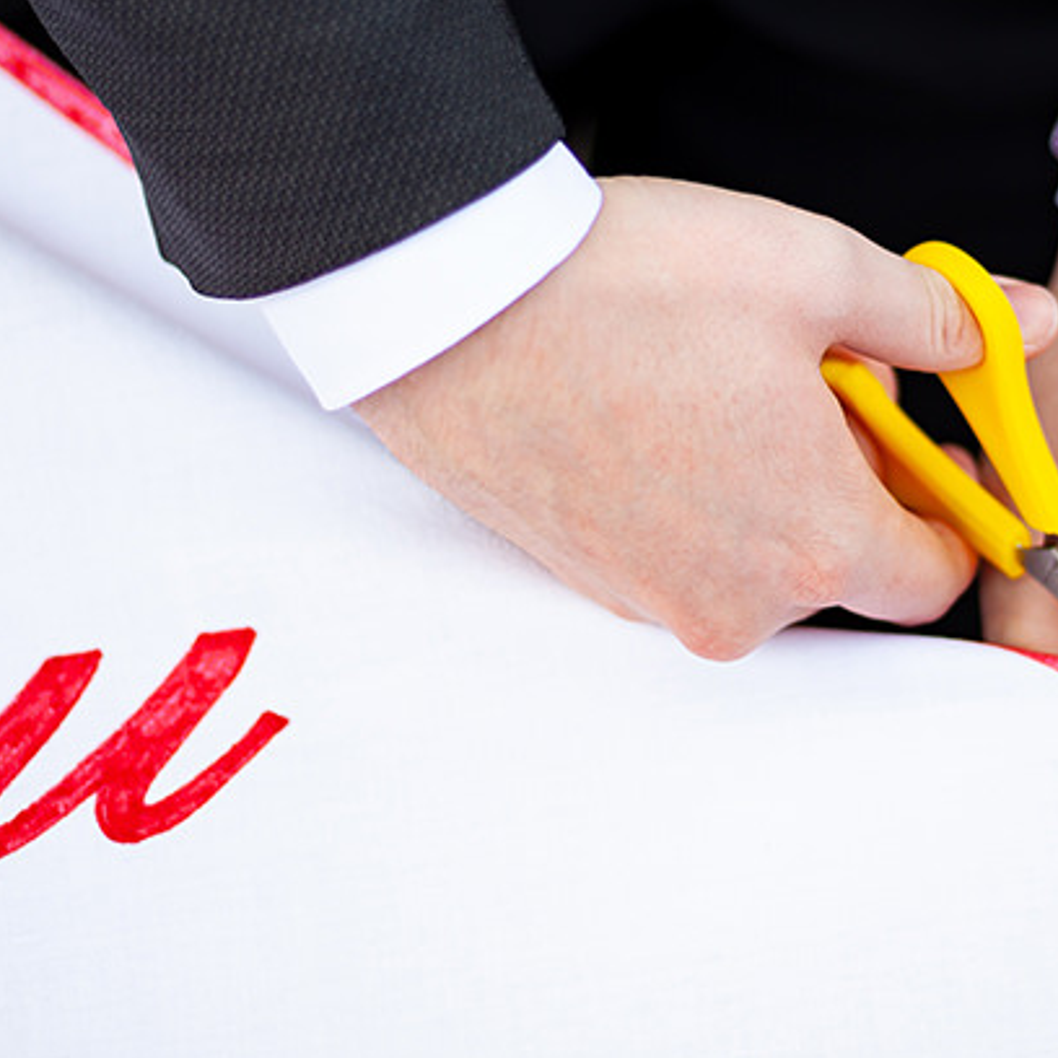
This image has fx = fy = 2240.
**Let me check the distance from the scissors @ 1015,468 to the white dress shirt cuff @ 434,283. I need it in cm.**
14.7 centimetres

